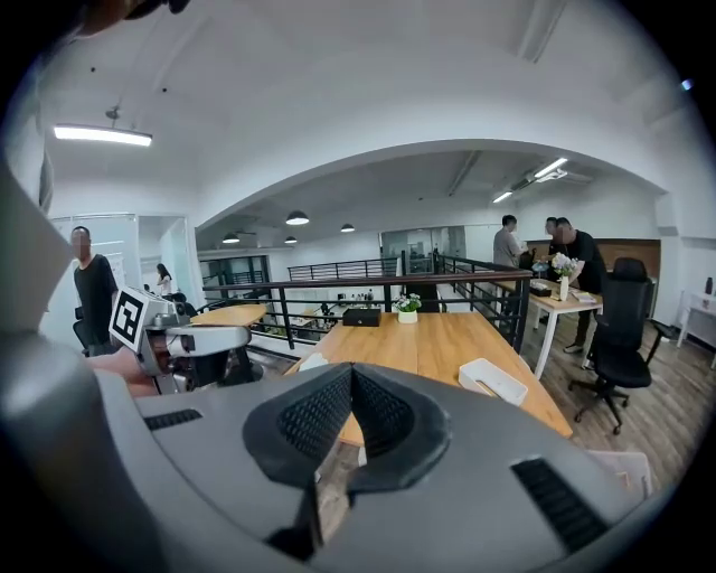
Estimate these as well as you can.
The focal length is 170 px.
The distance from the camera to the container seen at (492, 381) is 440 millimeters.
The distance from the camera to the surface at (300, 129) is 1494 millimeters.
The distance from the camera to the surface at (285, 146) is 1592 millimeters.
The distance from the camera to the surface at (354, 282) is 1633 millimeters.
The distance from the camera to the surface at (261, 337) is 2442 millimeters.
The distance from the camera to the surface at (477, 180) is 4316 millimeters.
